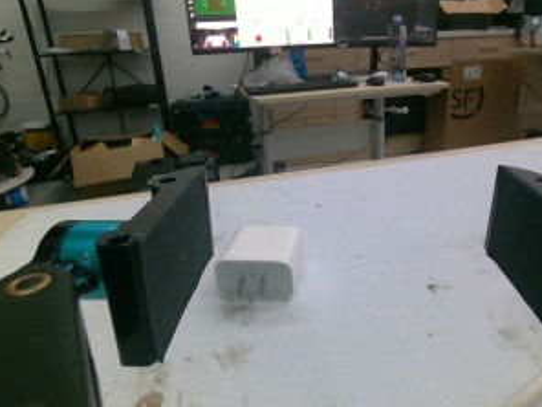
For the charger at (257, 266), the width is five centimetres.
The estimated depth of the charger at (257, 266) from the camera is twenty-three centimetres.
